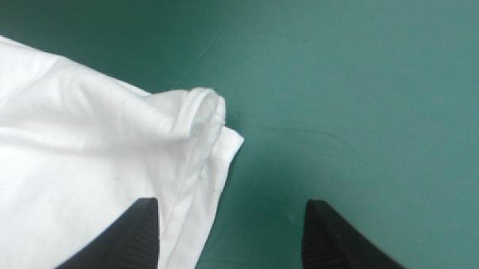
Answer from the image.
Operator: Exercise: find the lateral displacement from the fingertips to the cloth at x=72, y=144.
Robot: Left: 0.096 metres.
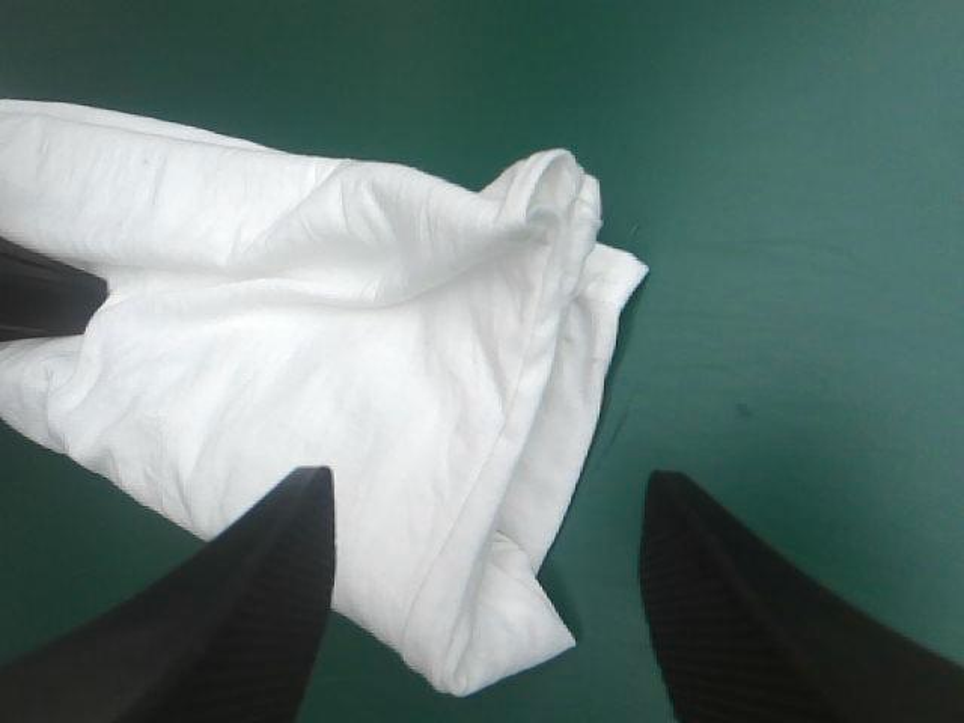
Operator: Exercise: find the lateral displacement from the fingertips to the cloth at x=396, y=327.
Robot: Left: 0.032 metres.
